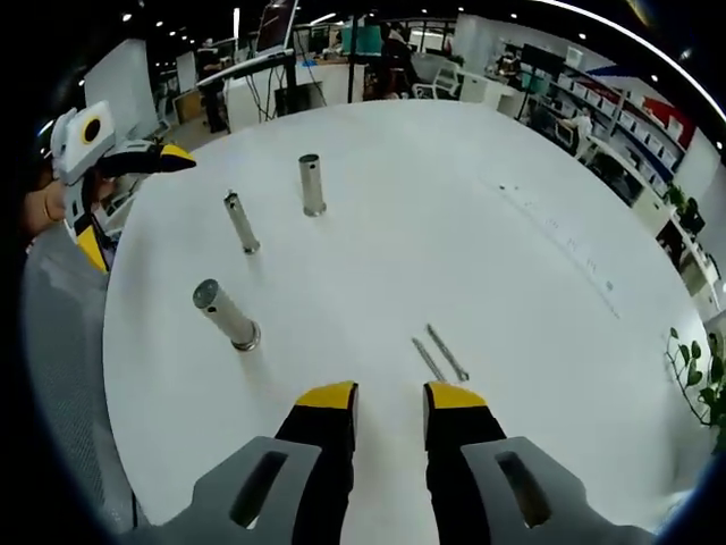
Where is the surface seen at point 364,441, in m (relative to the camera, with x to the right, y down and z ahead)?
(-0.008, 0.106, 0.131)

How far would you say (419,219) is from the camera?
25.3 cm

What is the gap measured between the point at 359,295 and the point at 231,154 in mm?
377

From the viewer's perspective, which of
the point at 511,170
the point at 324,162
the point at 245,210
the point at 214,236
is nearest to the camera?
the point at 214,236

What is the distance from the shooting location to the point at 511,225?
0.870 feet

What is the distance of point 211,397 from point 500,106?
13.250 ft

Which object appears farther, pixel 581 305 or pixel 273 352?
pixel 581 305

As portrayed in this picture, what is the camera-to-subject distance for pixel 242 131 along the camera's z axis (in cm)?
41.6

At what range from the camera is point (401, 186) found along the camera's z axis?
0.288 m

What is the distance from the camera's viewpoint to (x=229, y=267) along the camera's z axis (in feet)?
0.659

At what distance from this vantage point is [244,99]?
1133 mm

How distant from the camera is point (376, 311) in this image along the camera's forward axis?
18.7 centimetres

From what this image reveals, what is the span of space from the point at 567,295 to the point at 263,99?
2.034m

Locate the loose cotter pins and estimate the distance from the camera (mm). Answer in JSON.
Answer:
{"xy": [450, 360], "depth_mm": 166}

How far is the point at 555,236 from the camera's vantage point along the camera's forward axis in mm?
265

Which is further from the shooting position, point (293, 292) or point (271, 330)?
point (293, 292)

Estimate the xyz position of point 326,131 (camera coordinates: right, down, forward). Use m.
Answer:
(-0.099, -0.281, 0.395)

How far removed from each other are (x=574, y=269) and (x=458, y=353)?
21.2cm
